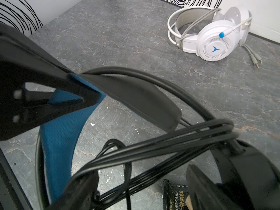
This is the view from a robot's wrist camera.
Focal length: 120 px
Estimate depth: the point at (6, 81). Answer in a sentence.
The distance from the camera to the point at (6, 81) is 73 millimeters.
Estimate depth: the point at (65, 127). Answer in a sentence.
The distance from the camera to the point at (65, 127) is 127 millimeters.
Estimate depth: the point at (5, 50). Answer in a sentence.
The distance from the camera to the point at (5, 50) is 70 millimeters.
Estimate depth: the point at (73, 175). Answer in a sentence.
The distance from the camera to the point at (73, 175) is 76 millimeters.
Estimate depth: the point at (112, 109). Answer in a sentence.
The distance from the camera to the point at (112, 109) is 314 millimeters.
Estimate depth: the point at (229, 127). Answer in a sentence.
The distance from the camera to the point at (229, 127) is 76 millimeters.
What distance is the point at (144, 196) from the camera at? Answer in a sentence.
The estimated depth of the point at (144, 196) from the camera is 234 millimeters.
